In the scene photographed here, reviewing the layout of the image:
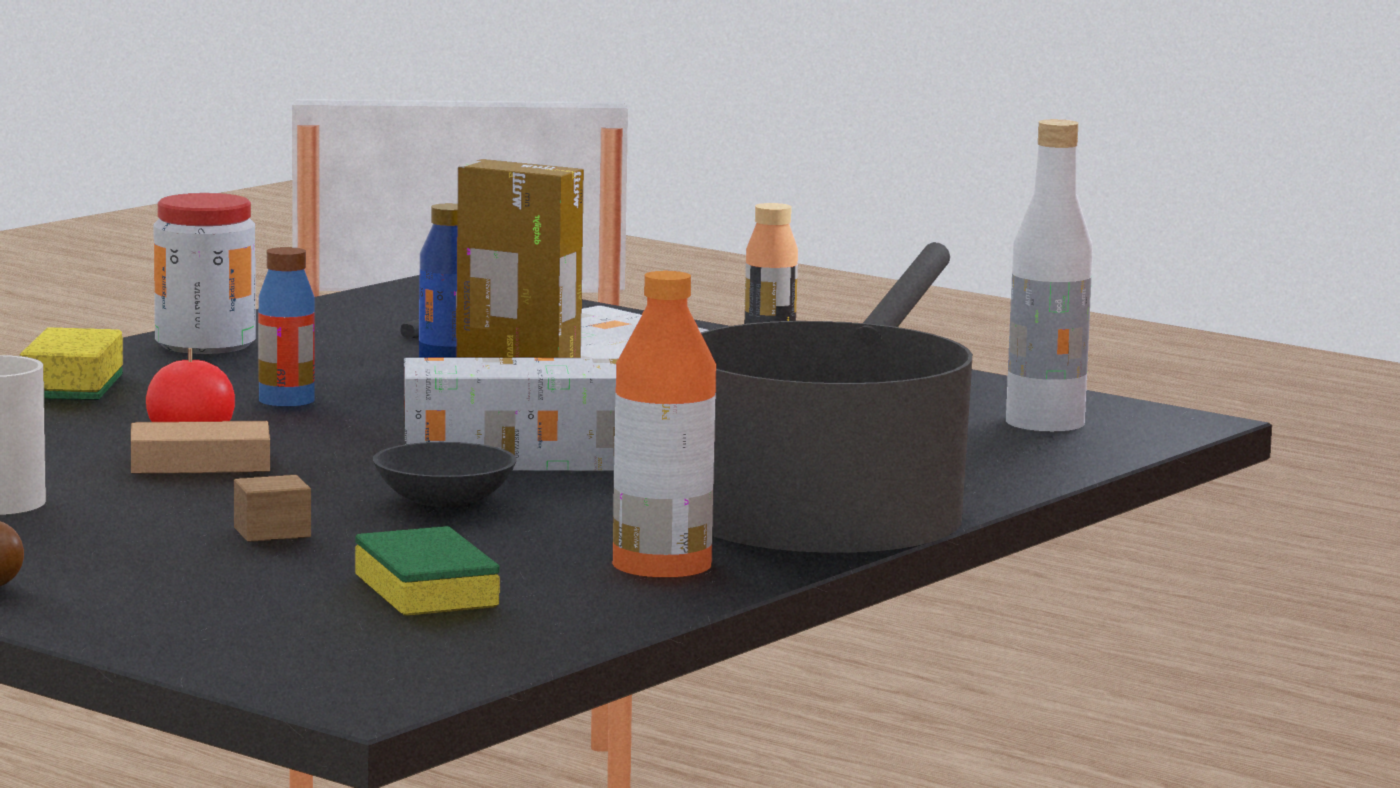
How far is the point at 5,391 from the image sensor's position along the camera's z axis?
96.89 inches

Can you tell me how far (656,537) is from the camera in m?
2.359

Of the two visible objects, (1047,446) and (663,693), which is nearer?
(1047,446)

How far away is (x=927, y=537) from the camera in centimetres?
245.9

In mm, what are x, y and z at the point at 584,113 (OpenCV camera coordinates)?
(-145, -352, 4620)

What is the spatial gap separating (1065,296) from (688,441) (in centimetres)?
50.7

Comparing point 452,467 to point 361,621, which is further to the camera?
point 452,467

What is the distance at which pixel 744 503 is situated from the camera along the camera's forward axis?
2.440m

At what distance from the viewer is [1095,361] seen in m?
7.174

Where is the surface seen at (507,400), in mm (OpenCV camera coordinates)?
(-137, 5, 2612)

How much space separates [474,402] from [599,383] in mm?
90

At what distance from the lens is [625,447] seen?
2.357 m

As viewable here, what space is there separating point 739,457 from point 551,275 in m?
0.440

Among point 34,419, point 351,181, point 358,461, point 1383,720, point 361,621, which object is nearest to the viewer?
point 361,621

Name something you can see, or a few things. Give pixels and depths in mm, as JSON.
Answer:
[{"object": "block", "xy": [272, 508], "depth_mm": 2425}]

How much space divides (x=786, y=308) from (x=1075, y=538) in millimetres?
2920

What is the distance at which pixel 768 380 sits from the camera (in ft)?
7.909

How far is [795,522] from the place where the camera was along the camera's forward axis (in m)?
2.428
